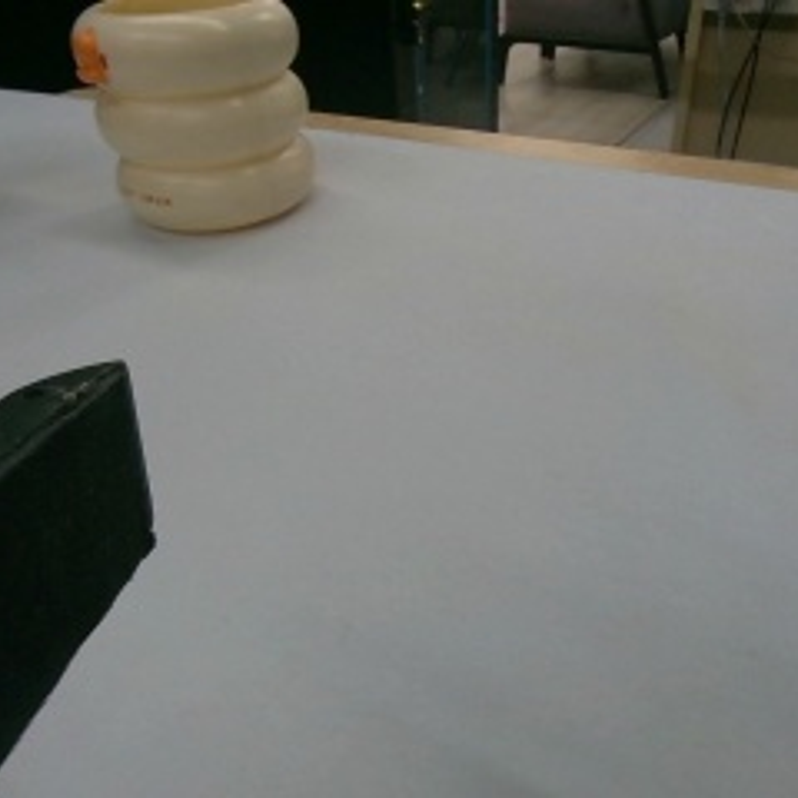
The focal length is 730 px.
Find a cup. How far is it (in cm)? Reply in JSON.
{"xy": [197, 114], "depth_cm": 32.9}
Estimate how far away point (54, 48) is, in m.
1.325
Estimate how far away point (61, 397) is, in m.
0.075
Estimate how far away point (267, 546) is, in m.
0.194
